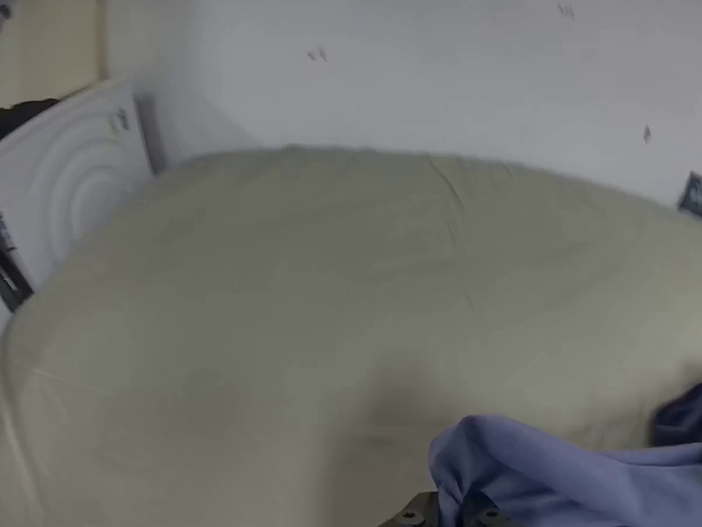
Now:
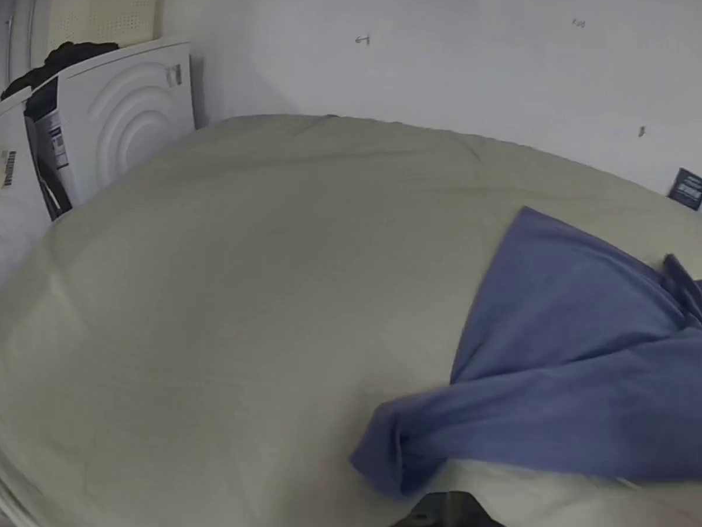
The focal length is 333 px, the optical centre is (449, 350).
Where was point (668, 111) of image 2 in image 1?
[676, 111]
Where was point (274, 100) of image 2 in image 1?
[232, 132]
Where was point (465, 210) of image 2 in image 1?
[433, 318]
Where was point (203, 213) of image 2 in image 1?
[138, 347]
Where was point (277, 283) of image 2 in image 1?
[216, 481]
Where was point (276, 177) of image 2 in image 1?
[213, 277]
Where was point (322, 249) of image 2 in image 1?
[259, 421]
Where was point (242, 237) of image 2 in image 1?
[176, 398]
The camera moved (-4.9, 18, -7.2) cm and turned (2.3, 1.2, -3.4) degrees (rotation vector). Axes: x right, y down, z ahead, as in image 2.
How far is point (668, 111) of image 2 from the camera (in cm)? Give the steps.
Same point in image 1: (676, 111)
Lens distortion: too large to triangulate
Depth by eye ≈ 82.2 cm
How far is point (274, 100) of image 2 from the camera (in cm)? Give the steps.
Same point in image 1: (232, 132)
Lens distortion: too large to triangulate
Depth by eye ≈ 85.5 cm
